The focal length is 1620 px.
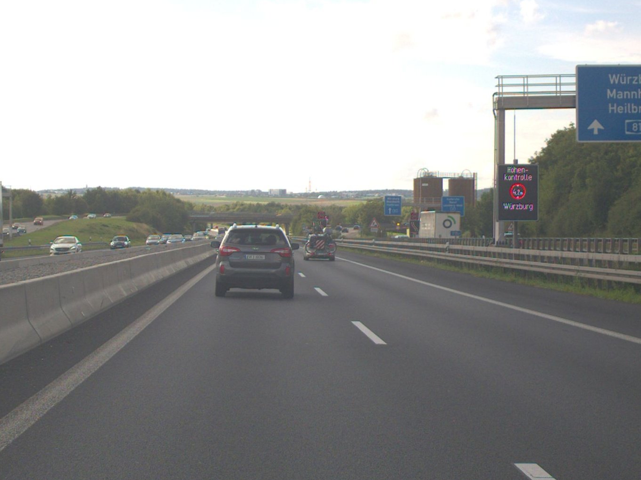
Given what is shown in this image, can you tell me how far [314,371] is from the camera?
58.3ft

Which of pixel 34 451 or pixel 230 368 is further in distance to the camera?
pixel 230 368

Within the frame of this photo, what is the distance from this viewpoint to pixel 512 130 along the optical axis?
74.7m

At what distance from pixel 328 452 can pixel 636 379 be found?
692 centimetres

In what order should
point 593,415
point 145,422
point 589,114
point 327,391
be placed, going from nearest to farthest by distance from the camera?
point 145,422 < point 593,415 < point 327,391 < point 589,114

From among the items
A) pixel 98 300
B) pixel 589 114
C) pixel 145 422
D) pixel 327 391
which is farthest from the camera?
pixel 589 114

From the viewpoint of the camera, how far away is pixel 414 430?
41.7 ft

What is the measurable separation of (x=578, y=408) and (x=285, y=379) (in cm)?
358

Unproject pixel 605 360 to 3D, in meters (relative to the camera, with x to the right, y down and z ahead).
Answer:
(3.47, 1.46, 19.80)

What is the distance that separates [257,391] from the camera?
15.4 meters

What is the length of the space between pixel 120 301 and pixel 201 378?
45.7 ft

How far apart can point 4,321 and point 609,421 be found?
778cm

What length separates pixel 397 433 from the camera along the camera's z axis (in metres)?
12.4

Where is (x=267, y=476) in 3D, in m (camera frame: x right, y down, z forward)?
(-0.33, 1.47, 10.09)

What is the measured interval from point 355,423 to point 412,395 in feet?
7.15

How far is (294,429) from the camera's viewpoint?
12585 millimetres

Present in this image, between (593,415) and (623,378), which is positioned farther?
(623,378)

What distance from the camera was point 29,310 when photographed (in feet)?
65.5

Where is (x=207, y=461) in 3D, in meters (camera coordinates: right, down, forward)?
(-0.75, 1.46, 10.68)

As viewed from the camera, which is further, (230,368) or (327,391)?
(230,368)

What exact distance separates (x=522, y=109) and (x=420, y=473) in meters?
65.0

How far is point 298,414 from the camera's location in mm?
13593

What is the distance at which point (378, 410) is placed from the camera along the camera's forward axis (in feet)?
45.3
